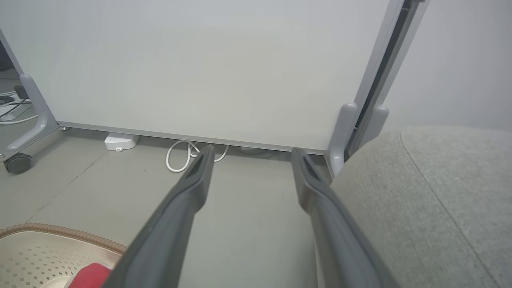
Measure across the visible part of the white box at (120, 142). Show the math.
Physical span ≈ 10.1 cm
Edge pixels: (104, 140), (135, 144)
Apparent span = √((135 − 104)² + (144 − 140)²) = 31 px
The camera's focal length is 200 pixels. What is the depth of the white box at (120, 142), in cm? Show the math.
Distance from the camera = focal length × physical span / apparent span = 200 × 10.1 / 31 = 65.2 cm
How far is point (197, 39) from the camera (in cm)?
45.3
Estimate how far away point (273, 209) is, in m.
0.518
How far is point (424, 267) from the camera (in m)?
0.126
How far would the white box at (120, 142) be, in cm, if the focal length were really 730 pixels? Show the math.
Distance from the camera = focal length × physical span / apparent span = 730 × 10.1 / 31 = 237.8 cm
